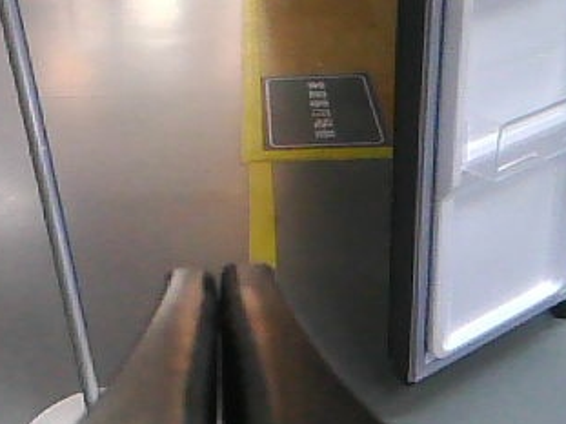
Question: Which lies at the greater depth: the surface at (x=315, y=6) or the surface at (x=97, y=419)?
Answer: The surface at (x=315, y=6)

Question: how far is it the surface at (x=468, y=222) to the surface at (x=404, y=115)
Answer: ~20 cm

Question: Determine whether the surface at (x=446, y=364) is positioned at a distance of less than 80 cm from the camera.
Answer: No

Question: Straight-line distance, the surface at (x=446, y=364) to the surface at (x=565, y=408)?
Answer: ~18 cm

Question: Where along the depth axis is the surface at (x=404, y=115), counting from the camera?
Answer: ~117 cm

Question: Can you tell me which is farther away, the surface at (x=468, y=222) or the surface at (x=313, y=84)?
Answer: The surface at (x=313, y=84)

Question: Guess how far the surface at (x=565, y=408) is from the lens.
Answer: ~140 cm

